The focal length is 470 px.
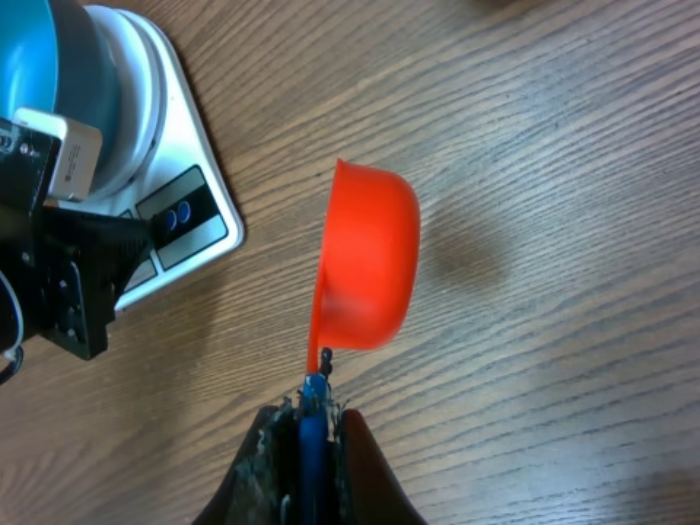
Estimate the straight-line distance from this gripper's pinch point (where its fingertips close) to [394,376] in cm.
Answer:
20.9

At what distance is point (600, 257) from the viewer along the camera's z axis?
0.831 ft

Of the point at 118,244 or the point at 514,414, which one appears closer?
the point at 514,414

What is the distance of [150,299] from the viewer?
374 millimetres

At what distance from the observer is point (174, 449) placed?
36.9 centimetres

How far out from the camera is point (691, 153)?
0.778 ft

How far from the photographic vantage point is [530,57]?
0.263m

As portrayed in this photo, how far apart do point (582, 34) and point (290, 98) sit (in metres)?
0.176

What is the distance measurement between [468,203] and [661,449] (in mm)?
159

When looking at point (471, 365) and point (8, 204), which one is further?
point (471, 365)

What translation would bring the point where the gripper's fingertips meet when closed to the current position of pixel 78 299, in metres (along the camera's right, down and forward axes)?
(-0.141, -0.014, 0.151)

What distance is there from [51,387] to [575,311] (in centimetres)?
43.9

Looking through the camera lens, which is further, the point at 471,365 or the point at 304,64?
the point at 304,64

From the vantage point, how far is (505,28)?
0.267m

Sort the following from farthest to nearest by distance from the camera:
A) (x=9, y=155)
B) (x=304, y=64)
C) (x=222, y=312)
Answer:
(x=222, y=312)
(x=304, y=64)
(x=9, y=155)

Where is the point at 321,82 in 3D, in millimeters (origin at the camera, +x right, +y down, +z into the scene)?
(-19, -119, 311)

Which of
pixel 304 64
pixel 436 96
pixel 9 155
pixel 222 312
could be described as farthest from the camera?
pixel 222 312

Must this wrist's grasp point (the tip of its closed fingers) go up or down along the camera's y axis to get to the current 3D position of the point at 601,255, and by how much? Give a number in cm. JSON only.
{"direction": "up", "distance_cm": 3.8}

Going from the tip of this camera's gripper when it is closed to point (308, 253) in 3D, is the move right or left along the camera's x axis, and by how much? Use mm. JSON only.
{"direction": "left", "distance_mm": 23}

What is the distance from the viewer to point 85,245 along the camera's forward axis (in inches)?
9.85

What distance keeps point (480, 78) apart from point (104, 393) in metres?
0.382

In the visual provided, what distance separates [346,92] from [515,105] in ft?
0.341

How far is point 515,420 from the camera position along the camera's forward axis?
272 mm

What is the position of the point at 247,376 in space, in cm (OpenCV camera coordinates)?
(-7.5, 8.3, 34.1)

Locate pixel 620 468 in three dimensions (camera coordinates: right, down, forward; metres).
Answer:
(0.140, 0.107, 0.253)

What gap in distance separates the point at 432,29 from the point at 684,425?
251 millimetres

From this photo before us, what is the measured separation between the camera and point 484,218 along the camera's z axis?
0.275 m
